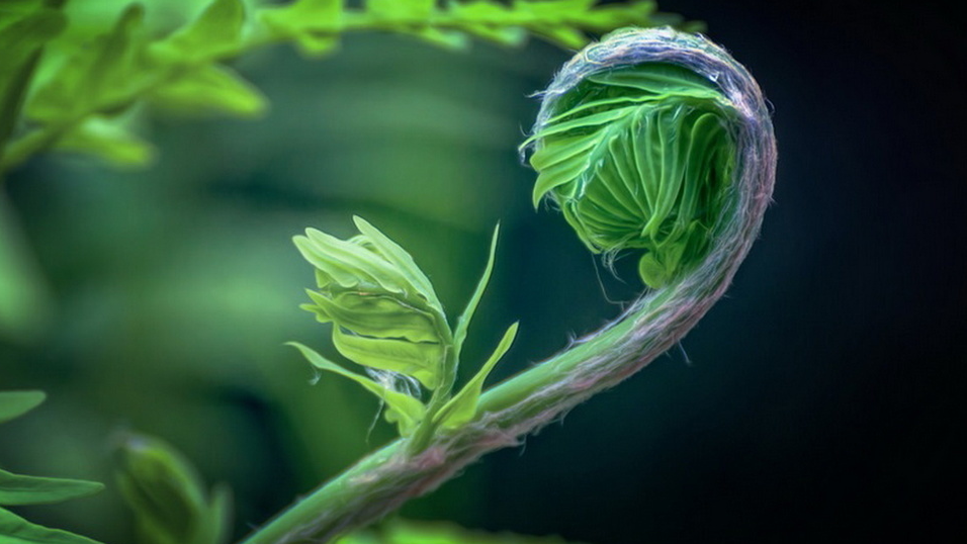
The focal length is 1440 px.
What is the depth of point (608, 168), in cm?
11.8
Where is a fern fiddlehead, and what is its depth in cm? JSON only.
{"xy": [618, 194], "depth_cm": 11.9}
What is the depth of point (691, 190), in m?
0.118
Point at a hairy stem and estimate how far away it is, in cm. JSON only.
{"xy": [495, 404], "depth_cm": 12.0}
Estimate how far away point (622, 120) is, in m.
0.117
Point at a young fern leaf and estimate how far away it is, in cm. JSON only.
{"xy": [300, 24], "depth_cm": 16.3}
